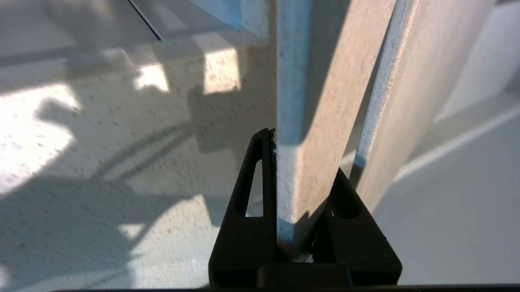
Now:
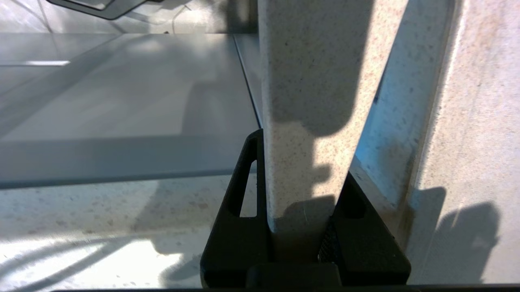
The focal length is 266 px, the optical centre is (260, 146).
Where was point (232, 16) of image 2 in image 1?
out of view
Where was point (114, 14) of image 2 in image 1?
out of view
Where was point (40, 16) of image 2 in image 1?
out of view
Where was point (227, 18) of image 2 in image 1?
out of view
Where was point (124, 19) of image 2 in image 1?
out of view
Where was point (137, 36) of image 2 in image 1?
out of view
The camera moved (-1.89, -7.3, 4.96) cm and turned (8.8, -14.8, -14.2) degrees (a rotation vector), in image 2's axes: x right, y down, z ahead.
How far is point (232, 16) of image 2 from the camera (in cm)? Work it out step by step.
Same point in image 1: out of view, so can't triangulate
Estimated depth: about 75.4 cm
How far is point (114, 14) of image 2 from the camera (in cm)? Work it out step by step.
Same point in image 1: out of view, so can't triangulate
Estimated depth: about 61.6 cm
